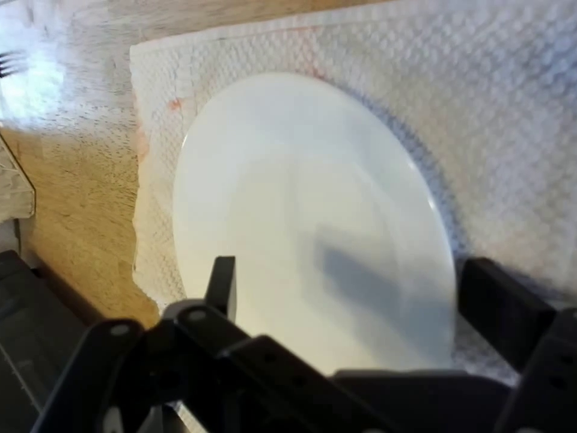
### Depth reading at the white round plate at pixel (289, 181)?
Looks like 20.9 centimetres.

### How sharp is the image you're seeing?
Somewhat soft and blurry.

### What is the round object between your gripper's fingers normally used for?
It is normally used for serving or holding food.

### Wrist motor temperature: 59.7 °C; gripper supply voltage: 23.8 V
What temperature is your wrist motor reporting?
My wrist motor is reporting 59.7 °C.

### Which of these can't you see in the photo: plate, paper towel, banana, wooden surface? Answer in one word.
Banana.

